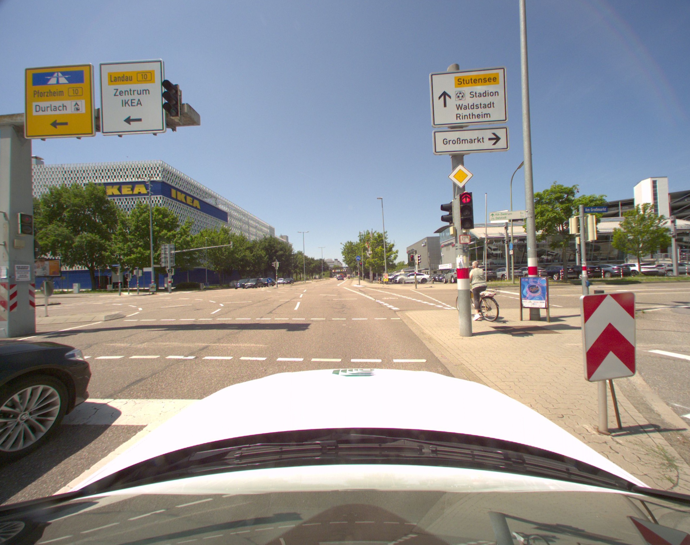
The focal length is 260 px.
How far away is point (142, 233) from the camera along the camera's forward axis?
43.2 m

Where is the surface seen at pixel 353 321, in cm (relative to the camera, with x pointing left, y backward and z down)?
(-11, -803, 155)

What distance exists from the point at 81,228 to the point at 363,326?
60.7 metres

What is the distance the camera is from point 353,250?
65.7 m

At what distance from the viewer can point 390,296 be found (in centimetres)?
1565

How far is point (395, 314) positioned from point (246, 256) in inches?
2223

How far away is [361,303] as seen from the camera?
41.4 ft

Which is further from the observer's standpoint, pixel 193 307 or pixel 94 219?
pixel 94 219

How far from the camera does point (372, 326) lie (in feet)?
23.2

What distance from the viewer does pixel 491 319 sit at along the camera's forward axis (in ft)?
24.5

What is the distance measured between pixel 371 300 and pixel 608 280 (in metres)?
20.0

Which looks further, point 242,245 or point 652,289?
point 242,245

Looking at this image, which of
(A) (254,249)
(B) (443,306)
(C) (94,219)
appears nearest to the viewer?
(B) (443,306)

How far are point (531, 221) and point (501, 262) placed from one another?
24.8 m

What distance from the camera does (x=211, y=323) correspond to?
7.97 meters

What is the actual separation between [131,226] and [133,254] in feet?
18.6

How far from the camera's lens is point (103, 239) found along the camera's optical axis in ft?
146

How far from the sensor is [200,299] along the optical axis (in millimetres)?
17733

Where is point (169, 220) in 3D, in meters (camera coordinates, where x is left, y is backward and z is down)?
(32.51, -46.44, -8.95)

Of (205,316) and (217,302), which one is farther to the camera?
(217,302)

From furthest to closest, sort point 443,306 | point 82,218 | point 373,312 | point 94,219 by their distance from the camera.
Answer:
point 82,218
point 94,219
point 443,306
point 373,312

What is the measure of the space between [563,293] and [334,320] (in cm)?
1398

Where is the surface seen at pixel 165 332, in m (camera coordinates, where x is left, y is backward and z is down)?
(4.86, -6.82, 1.61)
